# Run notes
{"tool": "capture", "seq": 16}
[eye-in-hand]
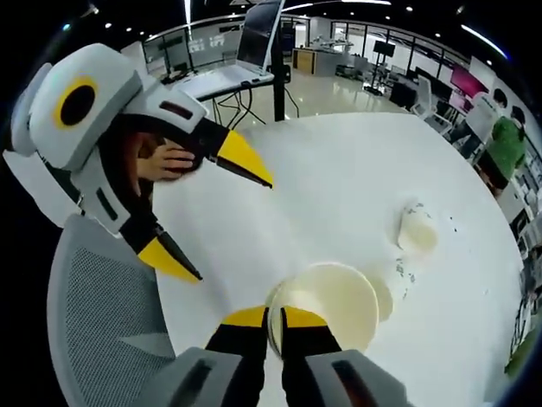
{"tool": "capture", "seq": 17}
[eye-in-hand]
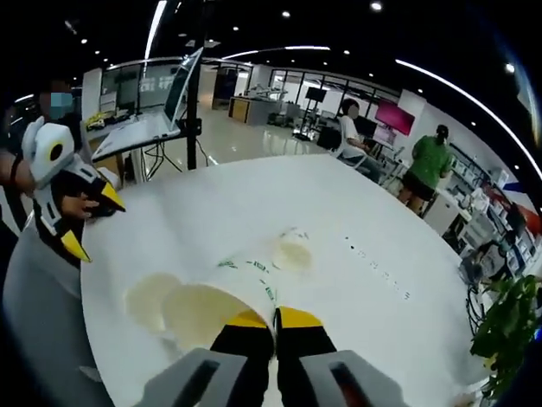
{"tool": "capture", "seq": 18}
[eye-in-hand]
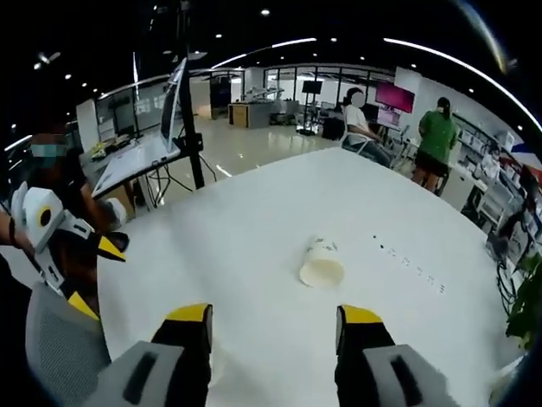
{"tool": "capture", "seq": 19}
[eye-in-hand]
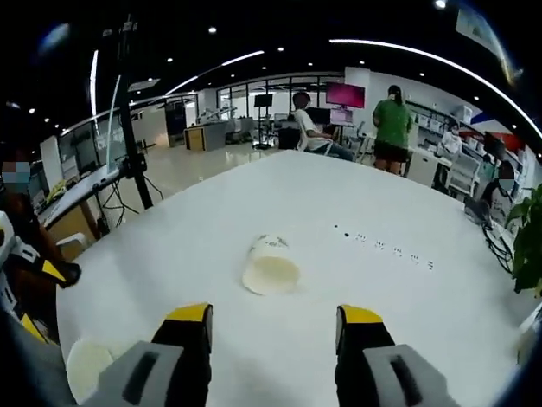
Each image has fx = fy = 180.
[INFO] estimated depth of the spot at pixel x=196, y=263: 28.8 centimetres
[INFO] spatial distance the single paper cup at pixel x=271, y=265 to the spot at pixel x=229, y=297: 7.9 centimetres
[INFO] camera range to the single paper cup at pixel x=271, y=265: 22.6 centimetres
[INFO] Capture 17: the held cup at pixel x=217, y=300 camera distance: 8.7 centimetres
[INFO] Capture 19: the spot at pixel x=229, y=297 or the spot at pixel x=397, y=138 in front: the spot at pixel x=229, y=297
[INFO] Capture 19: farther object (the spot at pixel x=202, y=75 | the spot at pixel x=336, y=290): the spot at pixel x=202, y=75
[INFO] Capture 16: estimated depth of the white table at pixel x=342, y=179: 35.1 centimetres
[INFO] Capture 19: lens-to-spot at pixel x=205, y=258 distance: 30.0 centimetres
